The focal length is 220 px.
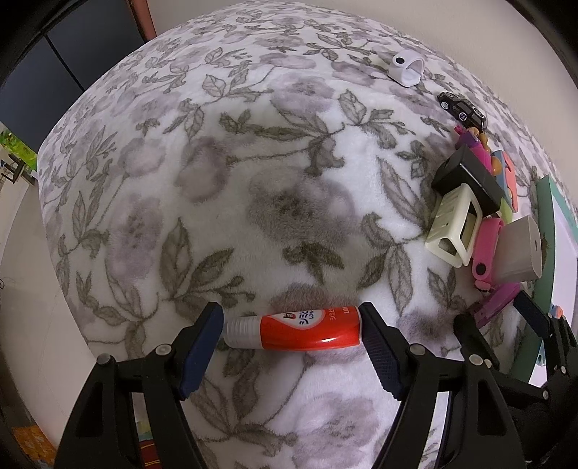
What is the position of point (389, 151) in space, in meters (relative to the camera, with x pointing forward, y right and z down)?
(0.155, 0.083, -0.079)

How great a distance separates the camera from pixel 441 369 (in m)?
0.062

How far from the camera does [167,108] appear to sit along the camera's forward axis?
175 millimetres

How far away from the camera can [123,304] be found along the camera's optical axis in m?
0.128

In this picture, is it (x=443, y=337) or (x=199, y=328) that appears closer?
(x=199, y=328)

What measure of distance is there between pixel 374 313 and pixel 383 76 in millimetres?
259

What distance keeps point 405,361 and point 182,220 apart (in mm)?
153

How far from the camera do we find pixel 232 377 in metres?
0.117

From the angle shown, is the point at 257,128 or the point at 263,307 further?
the point at 257,128

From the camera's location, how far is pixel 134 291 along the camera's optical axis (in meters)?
0.130

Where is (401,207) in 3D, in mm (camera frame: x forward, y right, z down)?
(143, 82, -29)

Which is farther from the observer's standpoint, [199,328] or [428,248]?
[428,248]

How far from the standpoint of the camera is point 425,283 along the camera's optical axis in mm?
130

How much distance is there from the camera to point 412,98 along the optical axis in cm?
17.5

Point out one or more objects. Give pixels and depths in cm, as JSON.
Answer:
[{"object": "floral blanket", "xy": [235, 180], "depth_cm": 14.9}]

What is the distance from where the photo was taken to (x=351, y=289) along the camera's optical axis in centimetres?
13.0

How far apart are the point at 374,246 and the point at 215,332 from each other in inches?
4.25

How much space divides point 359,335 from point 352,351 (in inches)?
0.81
